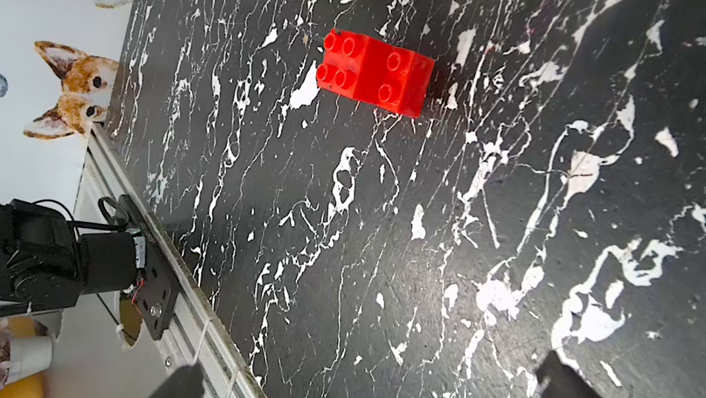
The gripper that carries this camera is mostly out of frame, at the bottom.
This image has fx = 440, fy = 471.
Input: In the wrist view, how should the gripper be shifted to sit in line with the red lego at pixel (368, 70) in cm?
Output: 0.6 centimeters left / 1.3 centimeters up
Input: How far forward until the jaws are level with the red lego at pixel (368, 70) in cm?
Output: 16.1 centimeters
